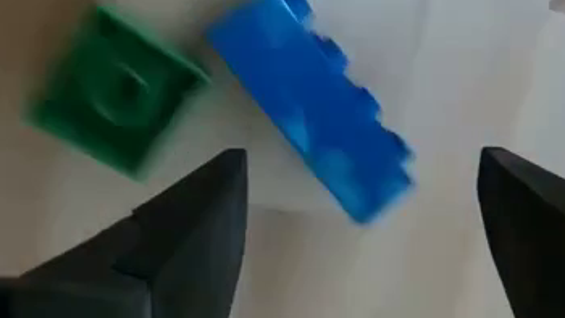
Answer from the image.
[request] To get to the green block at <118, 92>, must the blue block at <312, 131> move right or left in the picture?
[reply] Left
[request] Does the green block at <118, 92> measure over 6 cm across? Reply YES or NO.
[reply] NO
